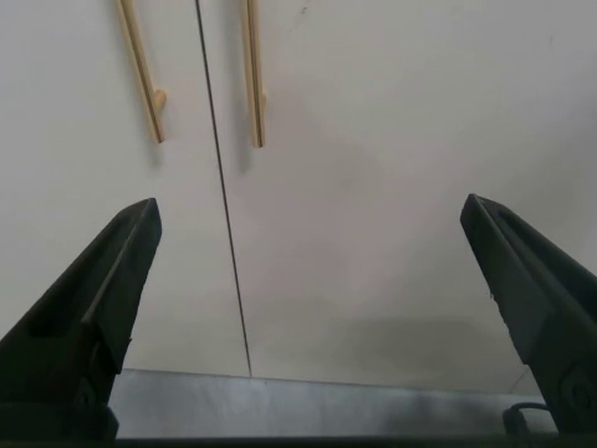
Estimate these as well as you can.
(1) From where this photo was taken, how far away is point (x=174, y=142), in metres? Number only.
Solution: 0.334
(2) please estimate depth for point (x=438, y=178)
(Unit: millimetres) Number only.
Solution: 356
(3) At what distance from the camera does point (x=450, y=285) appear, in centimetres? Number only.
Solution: 46.7
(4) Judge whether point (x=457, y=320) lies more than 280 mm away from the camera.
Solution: Yes
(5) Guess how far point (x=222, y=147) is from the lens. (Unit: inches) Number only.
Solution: 13.2
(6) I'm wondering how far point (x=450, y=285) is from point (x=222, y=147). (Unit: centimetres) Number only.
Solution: 30.2
